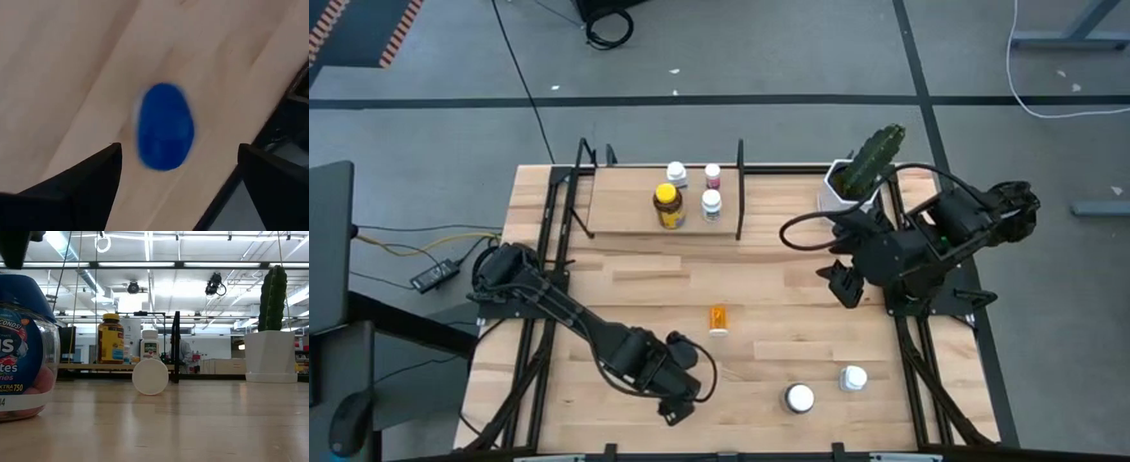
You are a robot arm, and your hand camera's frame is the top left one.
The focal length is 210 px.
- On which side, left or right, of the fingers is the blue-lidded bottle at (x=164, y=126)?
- left
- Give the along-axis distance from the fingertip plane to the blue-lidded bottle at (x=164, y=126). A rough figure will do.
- 3 cm
